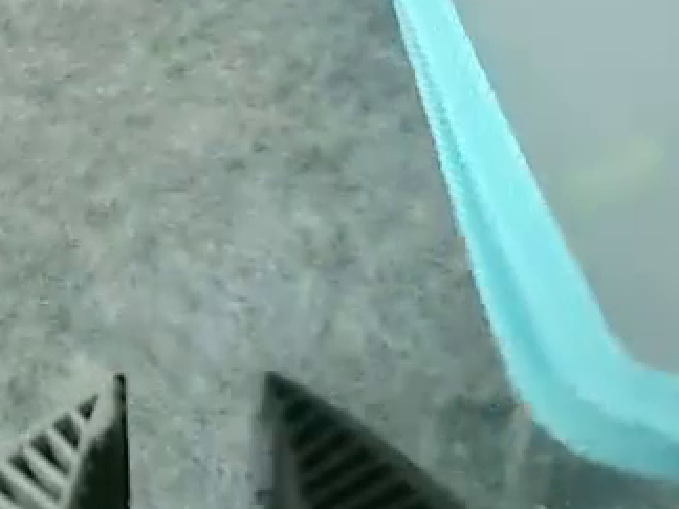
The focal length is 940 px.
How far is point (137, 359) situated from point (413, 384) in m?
0.061

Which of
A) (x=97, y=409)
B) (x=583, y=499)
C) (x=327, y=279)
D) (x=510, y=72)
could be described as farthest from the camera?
(x=510, y=72)

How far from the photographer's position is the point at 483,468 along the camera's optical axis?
19.4 centimetres

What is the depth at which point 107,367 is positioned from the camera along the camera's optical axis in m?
0.208

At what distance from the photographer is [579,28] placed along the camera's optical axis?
0.247 metres

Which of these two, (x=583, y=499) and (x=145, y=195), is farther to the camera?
(x=145, y=195)

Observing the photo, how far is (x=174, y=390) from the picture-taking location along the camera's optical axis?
0.205 m

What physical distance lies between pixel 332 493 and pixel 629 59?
17.3 centimetres

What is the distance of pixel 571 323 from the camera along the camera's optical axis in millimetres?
168

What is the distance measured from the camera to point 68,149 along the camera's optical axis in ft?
0.783

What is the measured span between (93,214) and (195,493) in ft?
0.246

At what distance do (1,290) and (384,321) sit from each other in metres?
0.091

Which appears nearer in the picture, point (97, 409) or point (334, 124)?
point (97, 409)

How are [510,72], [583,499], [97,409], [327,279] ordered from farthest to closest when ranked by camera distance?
[510,72], [327,279], [583,499], [97,409]

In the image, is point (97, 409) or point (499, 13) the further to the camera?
point (499, 13)

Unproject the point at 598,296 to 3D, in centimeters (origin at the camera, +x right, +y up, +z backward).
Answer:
(5.5, -0.9, -21.2)

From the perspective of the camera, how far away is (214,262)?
0.721 ft

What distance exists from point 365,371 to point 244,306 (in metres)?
0.031

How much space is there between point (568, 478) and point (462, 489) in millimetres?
21

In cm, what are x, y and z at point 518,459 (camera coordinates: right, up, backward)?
(3.5, -4.1, -19.5)

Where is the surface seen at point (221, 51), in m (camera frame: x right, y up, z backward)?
(-0.032, 0.055, -0.252)

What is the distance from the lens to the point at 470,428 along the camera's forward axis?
19.9 centimetres

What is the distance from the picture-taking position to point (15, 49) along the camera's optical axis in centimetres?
25.7
